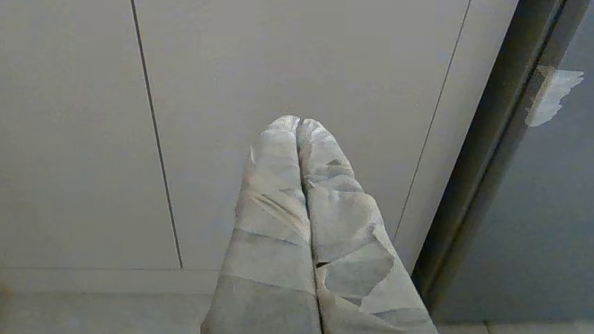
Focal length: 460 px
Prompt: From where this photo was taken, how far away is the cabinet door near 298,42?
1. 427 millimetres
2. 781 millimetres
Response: 2.

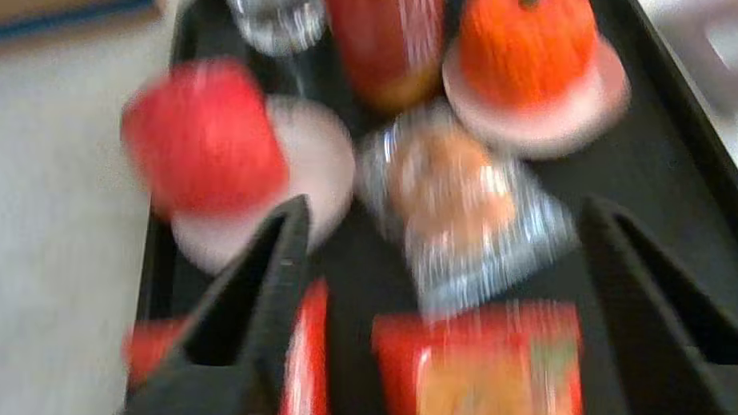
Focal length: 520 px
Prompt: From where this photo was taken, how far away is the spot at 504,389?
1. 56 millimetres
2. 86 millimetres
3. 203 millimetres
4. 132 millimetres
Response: 3.

